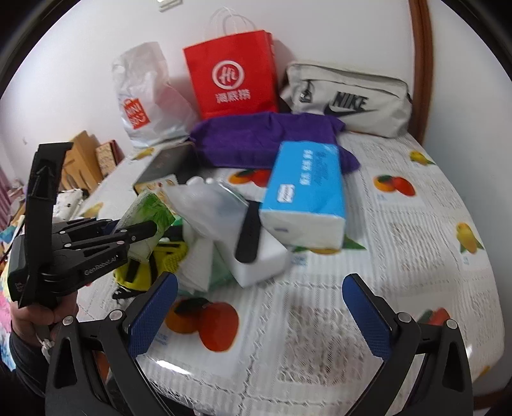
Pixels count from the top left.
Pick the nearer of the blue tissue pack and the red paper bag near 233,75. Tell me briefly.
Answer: The blue tissue pack.
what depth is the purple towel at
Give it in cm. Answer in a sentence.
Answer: It's 41 centimeters away.
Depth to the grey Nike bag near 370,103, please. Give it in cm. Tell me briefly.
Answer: Close to 37 centimeters.
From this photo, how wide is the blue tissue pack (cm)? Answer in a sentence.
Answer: That'd be about 8 centimeters.
